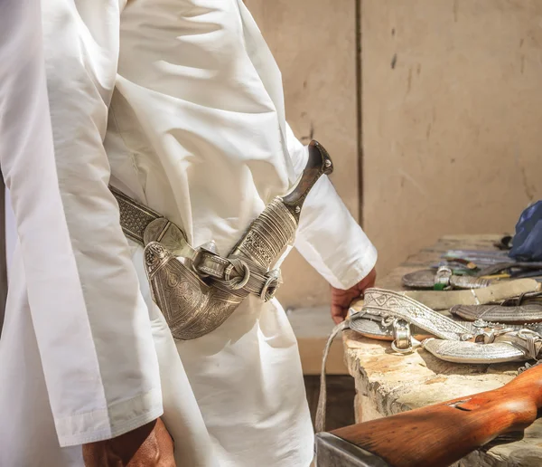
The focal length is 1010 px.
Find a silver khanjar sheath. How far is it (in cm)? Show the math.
Location: (231, 275)
Endpoints: (161, 309), (331, 172)
Apparent size = √((331 − 161)² + (309 − 172)²) = 218 px
Physical size ≈ 29.8 cm
Distance from the camera = focal length × physical size / apparent size = 1010 × 29.8 / 218 = 138.1 cm
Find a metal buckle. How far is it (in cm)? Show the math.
Location: (403, 338)
Endpoints: (397, 319), (408, 353)
Apparent size = √((408 − 397)² + (353 − 319)²) = 36 px
Physical size ≈ 5.2 cm
Distance from the camera = focal length × physical size / apparent size = 1010 × 5.2 / 36 = 145.9 cm
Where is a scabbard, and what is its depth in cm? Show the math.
Location: (473, 351)
Endpoints: (424, 347), (526, 356)
Apparent size = √((526 − 424)² + (356 − 347)²) = 102 px
Physical size ≈ 14.0 cm
Distance from the camera = focal length × physical size / apparent size = 1010 × 14.0 / 102 = 138.6 cm
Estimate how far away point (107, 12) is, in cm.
126.4
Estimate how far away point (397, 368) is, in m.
1.401
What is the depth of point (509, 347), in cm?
137.4
